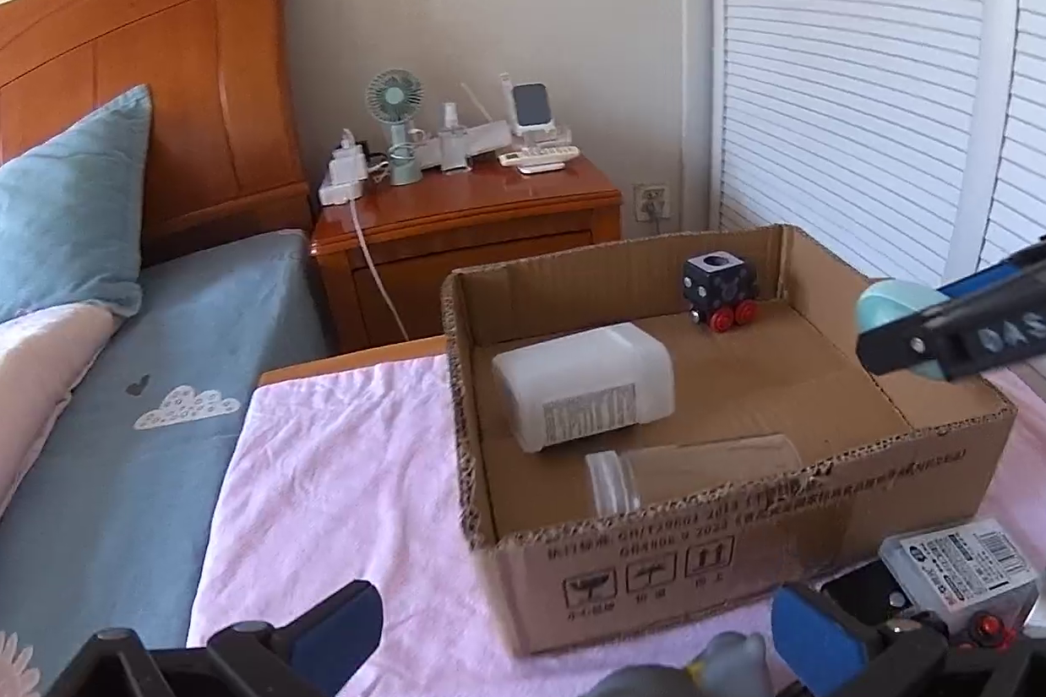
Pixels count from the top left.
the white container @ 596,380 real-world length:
0.087 metres.
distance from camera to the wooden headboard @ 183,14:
0.733 metres.
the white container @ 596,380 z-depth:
0.313 metres.
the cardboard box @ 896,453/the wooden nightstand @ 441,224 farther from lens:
The wooden nightstand.
